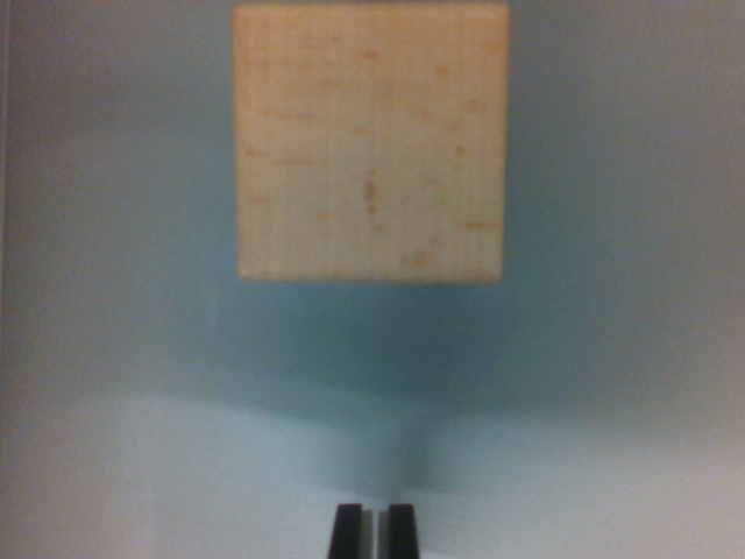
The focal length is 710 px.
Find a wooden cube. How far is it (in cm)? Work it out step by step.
Pixel: (370, 105)
Endpoints: (235, 142), (504, 142)
Size in the image = 504 - 235 = 269 px
Physical size ≈ 4.3 cm
Depth = focal length * physical size / size in the image = 710 * 4.3 / 269 = 11.3 cm
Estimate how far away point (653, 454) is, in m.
0.158
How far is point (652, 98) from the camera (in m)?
0.153
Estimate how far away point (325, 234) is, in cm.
11.5
